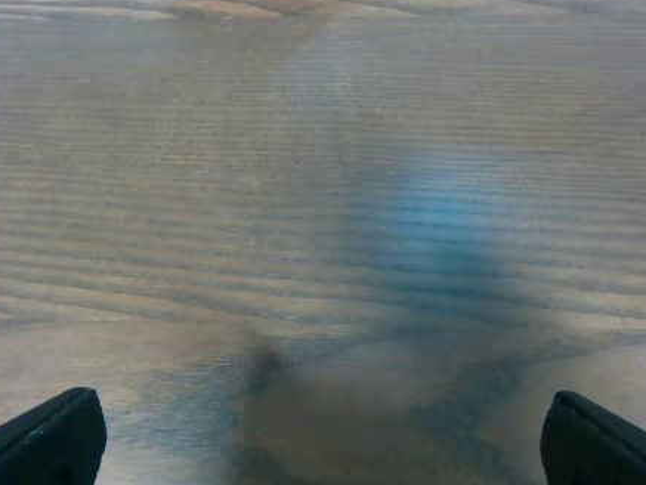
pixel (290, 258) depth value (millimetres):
197
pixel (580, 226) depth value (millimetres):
200
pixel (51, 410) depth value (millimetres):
80
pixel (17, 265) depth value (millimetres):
199
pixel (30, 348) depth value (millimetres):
183
